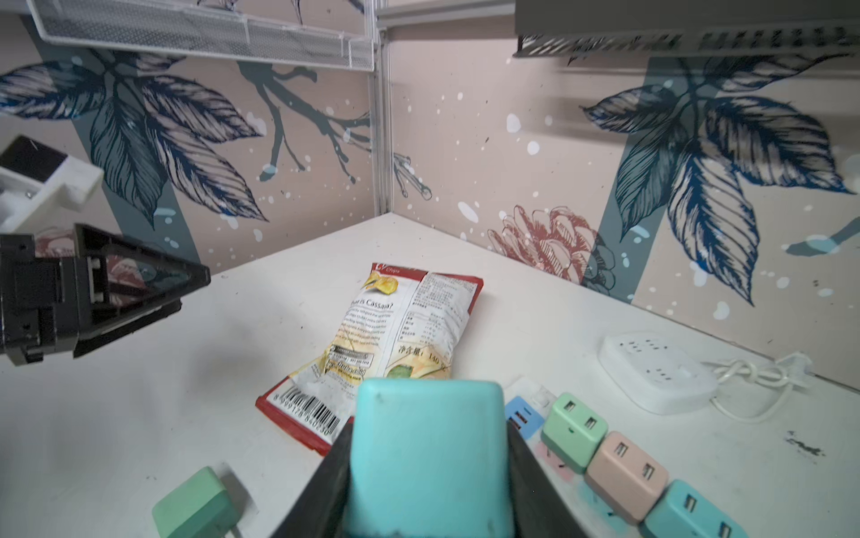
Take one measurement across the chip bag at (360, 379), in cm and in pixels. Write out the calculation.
Real size: about 25.5 cm
Edge pixels: (305, 444), (451, 274)
Size in pixels = sqrt((451 - 305)^2 + (444 - 274)^2) = 224 px
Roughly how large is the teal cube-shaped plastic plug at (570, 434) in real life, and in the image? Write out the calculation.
Real size: about 4.9 cm
Edge pixels: (556, 454), (590, 408)
Size in pixels = sqrt((590 - 556)^2 + (454 - 408)^2) = 57 px
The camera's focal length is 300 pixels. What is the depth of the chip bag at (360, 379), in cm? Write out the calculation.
Distance from the camera = focal length * real size / size in pixels = 300 * 25.5 / 224 = 34.2 cm
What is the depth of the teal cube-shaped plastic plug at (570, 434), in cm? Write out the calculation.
Distance from the camera = focal length * real size / size in pixels = 300 * 4.9 / 57 = 25.8 cm
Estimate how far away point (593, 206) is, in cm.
54.7
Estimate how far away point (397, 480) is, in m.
0.07
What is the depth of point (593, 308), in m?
0.50
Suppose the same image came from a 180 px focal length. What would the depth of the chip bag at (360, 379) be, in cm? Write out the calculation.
Distance from the camera = focal length * real size / size in pixels = 180 * 25.5 / 224 = 20.5 cm
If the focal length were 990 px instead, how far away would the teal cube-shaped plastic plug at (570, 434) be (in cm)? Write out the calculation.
Distance from the camera = focal length * real size / size in pixels = 990 * 4.9 / 57 = 85.1 cm
